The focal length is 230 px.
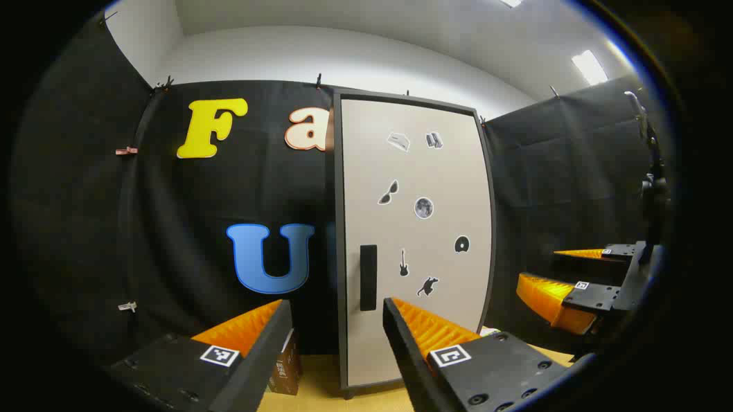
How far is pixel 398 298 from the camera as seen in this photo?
0.402 m

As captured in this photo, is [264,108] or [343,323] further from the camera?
[264,108]

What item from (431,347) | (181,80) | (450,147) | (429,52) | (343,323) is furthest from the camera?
(429,52)

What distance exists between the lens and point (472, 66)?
1365mm

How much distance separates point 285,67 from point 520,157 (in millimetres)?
1399

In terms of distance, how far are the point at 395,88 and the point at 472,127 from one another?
78.7 cm

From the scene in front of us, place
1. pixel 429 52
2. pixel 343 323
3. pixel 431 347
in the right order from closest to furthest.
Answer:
1. pixel 431 347
2. pixel 343 323
3. pixel 429 52

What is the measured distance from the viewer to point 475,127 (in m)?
0.482

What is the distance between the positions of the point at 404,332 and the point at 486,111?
1.695 m

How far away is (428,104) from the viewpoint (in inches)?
18.26

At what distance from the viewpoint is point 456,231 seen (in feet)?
1.440

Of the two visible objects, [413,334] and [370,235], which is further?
[370,235]

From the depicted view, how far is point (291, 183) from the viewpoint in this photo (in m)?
0.799

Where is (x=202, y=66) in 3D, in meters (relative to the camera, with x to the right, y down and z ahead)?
(-0.832, -0.849, 0.696)

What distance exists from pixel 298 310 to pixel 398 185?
2.229 ft

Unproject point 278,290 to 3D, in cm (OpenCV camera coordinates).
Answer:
(-31.8, 36.6, 73.0)

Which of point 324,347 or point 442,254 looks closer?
point 442,254

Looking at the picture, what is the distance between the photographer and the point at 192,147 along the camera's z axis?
0.647 metres

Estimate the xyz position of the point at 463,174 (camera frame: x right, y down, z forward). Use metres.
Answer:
(0.217, -0.076, 0.456)

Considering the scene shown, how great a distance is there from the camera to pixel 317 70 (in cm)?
93.3

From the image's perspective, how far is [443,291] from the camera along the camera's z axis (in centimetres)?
42.1

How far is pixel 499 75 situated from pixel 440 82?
0.908m

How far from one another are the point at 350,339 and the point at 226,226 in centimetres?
61.0
